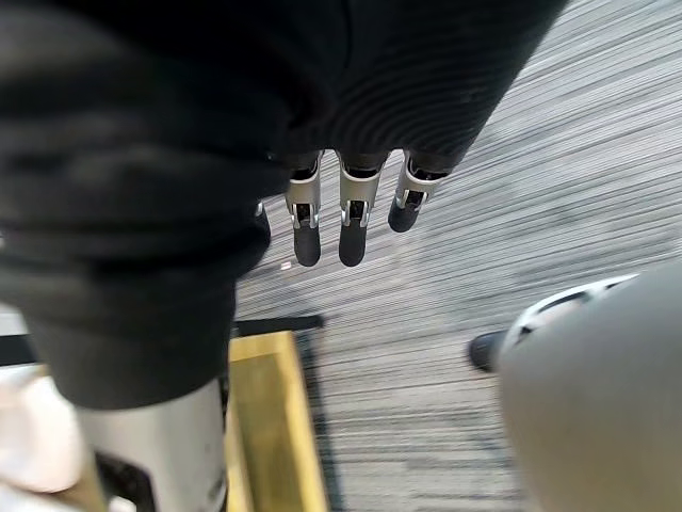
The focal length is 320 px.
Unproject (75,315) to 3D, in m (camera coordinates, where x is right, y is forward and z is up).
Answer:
(-0.034, 0.043, -0.006)

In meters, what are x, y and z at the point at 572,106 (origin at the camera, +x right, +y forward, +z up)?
(0.364, 0.481, 0.244)

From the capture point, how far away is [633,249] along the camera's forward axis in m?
0.442

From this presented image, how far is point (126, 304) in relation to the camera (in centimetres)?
4.5

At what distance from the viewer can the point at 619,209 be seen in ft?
1.477

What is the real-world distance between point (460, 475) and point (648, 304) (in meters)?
0.545

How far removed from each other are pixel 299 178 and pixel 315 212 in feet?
0.102

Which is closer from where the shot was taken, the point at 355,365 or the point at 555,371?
the point at 555,371

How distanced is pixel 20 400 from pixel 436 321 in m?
0.529

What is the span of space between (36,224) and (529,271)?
0.574 metres

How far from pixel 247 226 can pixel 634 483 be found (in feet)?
0.475

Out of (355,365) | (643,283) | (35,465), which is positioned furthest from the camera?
(355,365)

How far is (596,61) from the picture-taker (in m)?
0.468

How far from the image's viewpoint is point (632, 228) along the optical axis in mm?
442

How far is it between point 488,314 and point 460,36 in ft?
1.776

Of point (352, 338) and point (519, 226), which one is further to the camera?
point (352, 338)

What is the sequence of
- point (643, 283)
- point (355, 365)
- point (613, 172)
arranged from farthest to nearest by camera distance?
point (355, 365), point (613, 172), point (643, 283)

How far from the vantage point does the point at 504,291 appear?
1.688ft

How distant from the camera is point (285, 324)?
53.5 centimetres

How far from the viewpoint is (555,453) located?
5.14 inches

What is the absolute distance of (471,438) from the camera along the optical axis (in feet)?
1.731

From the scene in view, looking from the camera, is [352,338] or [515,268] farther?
[352,338]

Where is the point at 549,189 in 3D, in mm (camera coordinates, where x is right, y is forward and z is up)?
(334, 492, 121)
